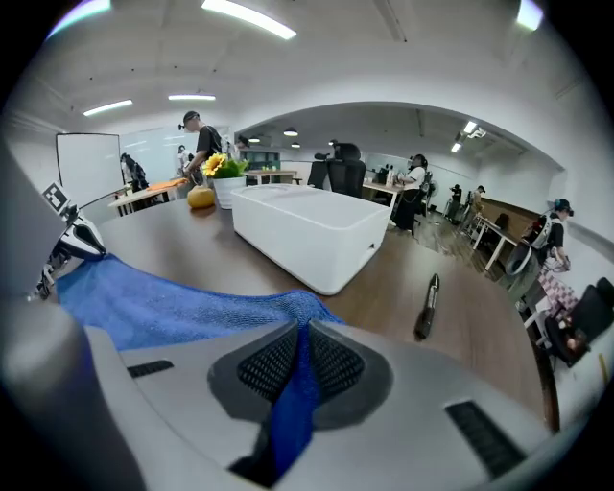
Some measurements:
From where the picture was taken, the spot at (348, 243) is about 15.2 cm away.
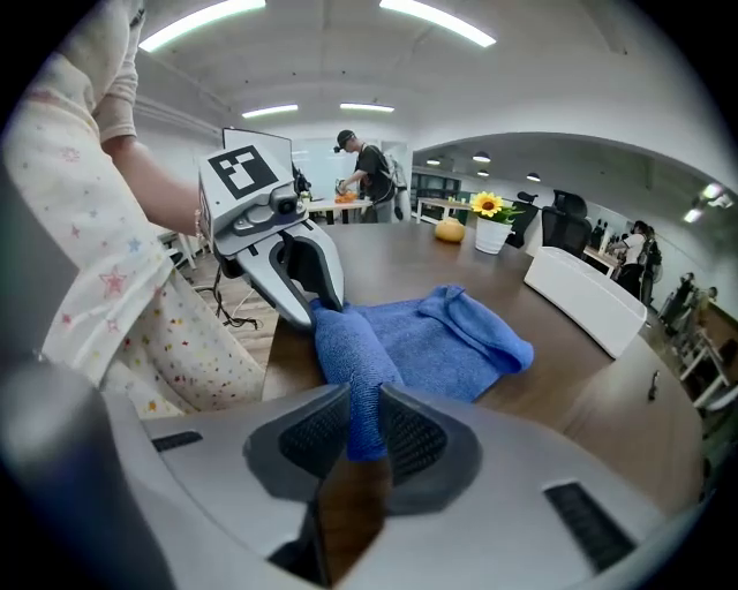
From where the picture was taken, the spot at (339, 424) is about 8.8 cm away.
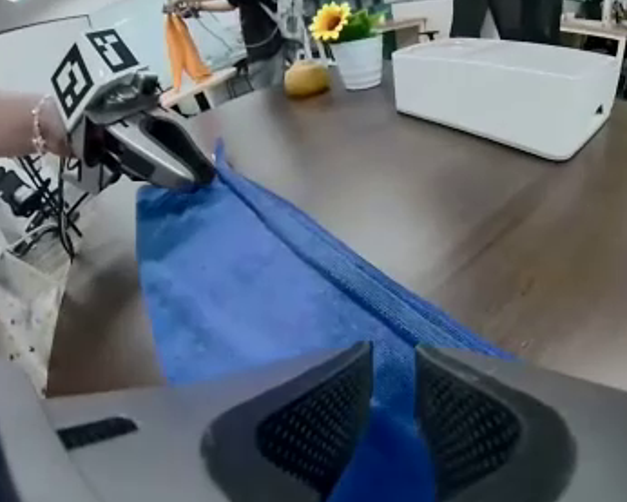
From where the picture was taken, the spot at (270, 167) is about 33.1 cm away.
